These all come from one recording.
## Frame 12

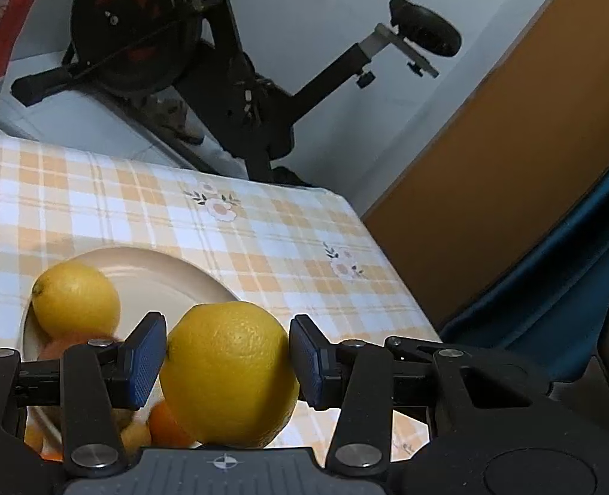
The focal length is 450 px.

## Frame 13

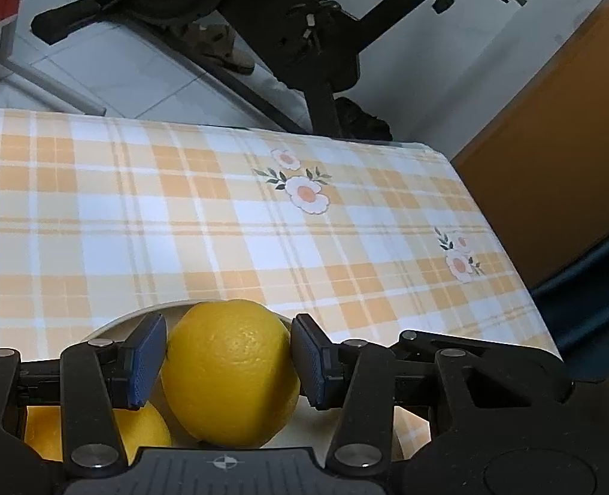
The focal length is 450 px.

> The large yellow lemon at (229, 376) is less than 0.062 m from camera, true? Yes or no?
No.
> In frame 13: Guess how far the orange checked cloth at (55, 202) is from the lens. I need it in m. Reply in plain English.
Judging by eye, the orange checked cloth at (55, 202) is 0.224 m from the camera.
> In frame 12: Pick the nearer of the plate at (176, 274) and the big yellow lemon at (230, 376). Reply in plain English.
When the plate at (176, 274) and the big yellow lemon at (230, 376) are compared by distance to the camera, the closer is the big yellow lemon.
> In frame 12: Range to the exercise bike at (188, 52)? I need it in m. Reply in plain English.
The photo places the exercise bike at (188, 52) at a depth of 1.158 m.
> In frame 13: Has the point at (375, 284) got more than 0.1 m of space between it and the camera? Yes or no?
Yes.
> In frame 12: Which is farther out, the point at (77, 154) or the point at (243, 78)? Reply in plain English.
Comparing how far the point at (77, 154) and the point at (243, 78) are from the camera, the farther is the point at (243, 78).
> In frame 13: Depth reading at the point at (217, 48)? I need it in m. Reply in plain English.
The photo places the point at (217, 48) at a depth of 1.209 m.
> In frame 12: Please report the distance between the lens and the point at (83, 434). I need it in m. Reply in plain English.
The camera sees the point at (83, 434) at a depth of 0.062 m.
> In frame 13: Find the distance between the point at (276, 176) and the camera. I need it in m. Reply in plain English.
Measured from the camera, the point at (276, 176) is 0.340 m away.
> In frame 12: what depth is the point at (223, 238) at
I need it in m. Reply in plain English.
The camera is separated from the point at (223, 238) by 0.462 m.
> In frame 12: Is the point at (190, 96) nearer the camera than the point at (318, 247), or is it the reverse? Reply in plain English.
Between the point at (190, 96) and the point at (318, 247), the lens is nearest to the point at (318, 247).
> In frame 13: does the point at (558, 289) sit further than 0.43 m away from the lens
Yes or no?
Yes.
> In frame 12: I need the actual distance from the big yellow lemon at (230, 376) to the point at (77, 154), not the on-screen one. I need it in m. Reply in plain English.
The real-world distance between the big yellow lemon at (230, 376) and the point at (77, 154) is approximately 0.368 m.
